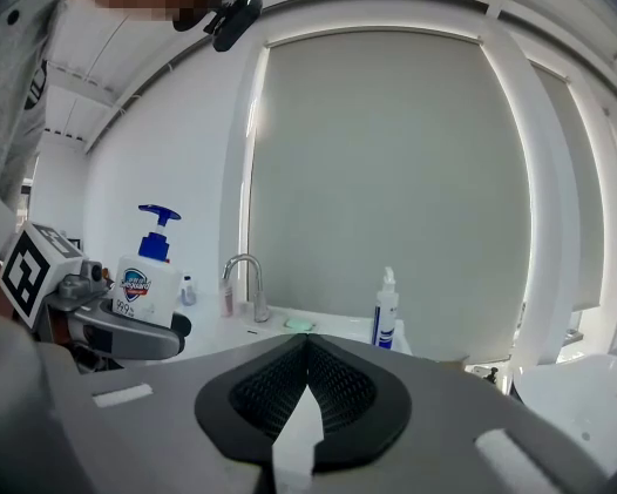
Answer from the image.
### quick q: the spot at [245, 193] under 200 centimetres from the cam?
Yes

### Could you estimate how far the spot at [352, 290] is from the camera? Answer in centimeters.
78.1 centimetres

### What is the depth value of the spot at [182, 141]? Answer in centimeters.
82.4 centimetres

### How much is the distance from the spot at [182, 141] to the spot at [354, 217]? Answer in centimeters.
107.7 centimetres

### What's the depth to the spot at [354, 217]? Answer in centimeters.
76.8 centimetres

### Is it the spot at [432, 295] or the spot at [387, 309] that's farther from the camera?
The spot at [432, 295]

